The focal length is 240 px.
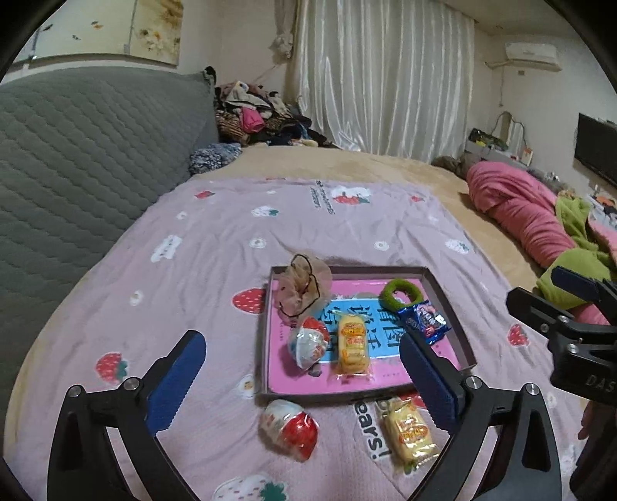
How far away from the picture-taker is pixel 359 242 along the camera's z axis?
51.5cm

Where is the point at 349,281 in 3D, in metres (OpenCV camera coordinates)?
(0.080, 0.032, 0.429)

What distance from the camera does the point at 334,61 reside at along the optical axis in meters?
1.700

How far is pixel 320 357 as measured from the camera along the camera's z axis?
28.0 centimetres

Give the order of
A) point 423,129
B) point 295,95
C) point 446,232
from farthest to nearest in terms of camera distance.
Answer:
point 423,129 → point 295,95 → point 446,232

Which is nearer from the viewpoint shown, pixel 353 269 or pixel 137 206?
pixel 353 269

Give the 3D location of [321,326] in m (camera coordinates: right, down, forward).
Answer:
(0.022, 0.080, 0.298)

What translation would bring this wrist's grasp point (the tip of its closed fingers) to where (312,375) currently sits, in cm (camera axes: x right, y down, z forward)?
(1.0, 11.1, 15.6)

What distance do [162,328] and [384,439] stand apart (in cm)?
34.7

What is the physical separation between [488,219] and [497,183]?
15.7 centimetres

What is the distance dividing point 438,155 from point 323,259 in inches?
112.56

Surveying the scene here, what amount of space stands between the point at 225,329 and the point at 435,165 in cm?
181.0

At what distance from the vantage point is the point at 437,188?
95.6 cm

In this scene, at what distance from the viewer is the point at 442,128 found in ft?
7.141

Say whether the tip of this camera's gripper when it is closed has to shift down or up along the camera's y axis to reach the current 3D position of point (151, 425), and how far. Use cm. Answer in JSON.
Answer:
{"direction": "down", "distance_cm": 1.8}

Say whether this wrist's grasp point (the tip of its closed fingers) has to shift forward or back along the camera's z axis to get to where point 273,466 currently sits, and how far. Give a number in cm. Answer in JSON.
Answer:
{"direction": "forward", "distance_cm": 5.4}

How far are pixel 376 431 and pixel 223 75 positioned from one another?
9.264 ft

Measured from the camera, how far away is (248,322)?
0.348 meters

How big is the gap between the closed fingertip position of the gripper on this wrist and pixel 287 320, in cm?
23.1

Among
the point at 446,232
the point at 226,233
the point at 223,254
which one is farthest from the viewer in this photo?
the point at 446,232

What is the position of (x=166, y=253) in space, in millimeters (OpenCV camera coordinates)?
(-299, -23, 452)

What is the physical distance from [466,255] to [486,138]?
287.9 cm

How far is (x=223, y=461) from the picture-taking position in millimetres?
180

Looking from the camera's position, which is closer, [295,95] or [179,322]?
[179,322]

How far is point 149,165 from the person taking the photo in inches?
27.17

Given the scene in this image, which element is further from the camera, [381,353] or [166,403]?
[381,353]

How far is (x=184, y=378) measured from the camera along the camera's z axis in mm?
84
